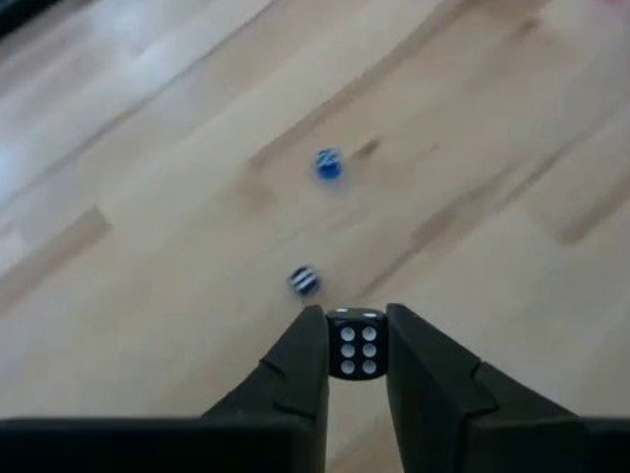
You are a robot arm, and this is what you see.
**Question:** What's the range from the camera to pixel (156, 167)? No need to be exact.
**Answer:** 31 centimetres

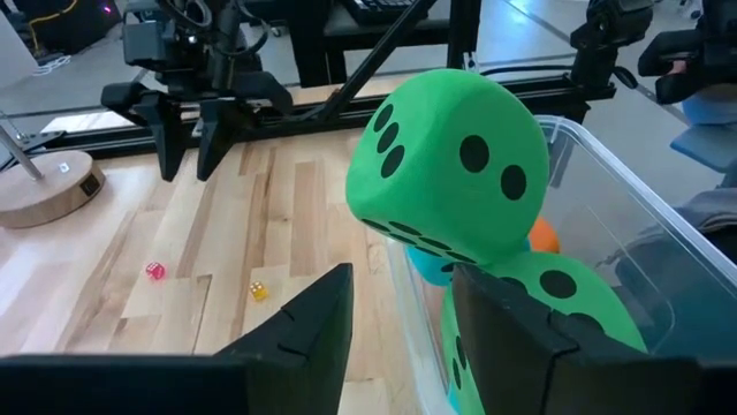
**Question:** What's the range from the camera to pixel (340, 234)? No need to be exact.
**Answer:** 45 centimetres

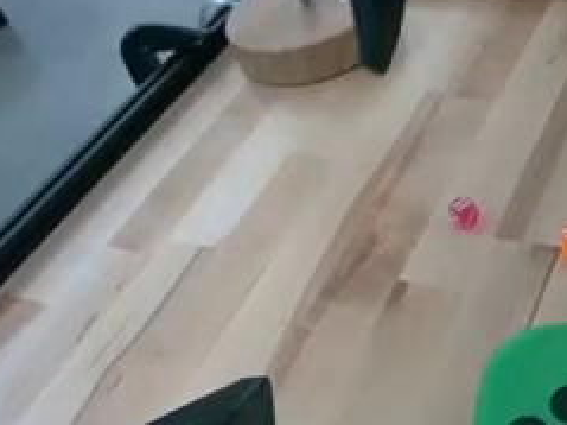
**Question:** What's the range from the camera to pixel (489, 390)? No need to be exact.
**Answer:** 28 centimetres

